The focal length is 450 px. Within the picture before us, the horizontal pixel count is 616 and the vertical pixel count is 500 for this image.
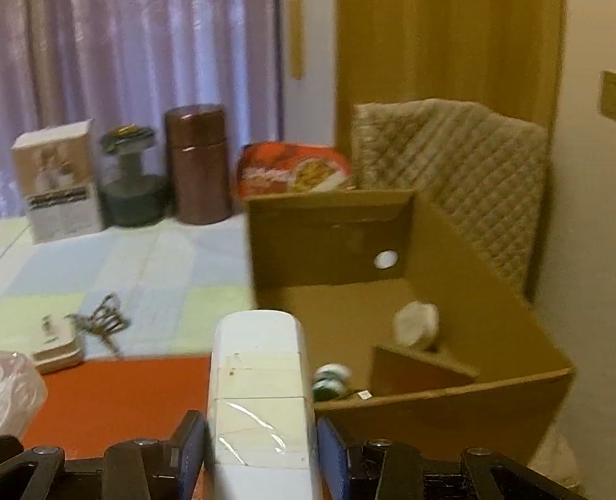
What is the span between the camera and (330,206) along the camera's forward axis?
53.4 cm

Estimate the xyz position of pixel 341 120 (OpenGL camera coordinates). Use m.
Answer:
(0.065, 0.241, -0.821)

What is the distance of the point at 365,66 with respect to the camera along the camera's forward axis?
30.62 inches

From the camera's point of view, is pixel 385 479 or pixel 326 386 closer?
pixel 385 479

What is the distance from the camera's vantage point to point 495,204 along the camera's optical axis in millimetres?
862

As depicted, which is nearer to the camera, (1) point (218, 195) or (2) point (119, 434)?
(2) point (119, 434)

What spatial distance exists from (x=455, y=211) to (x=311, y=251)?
1.378 ft

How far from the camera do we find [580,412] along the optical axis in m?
0.799

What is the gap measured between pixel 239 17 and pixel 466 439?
1.533 metres

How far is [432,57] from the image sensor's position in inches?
30.98

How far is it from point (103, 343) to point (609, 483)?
93.4cm

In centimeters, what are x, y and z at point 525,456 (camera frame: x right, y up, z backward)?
(17.6, -15.4, -30.2)

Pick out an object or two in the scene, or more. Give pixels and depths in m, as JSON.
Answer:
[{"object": "open cardboard box", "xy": [475, 319], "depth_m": 0.418}, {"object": "white oblong case", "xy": [260, 416], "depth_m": 0.132}]

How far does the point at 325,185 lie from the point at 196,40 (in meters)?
0.983

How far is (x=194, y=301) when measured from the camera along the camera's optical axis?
0.554 metres

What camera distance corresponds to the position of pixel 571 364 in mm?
270

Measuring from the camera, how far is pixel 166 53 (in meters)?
1.413

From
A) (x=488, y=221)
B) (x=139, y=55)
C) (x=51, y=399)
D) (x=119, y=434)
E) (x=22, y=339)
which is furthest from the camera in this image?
(x=139, y=55)
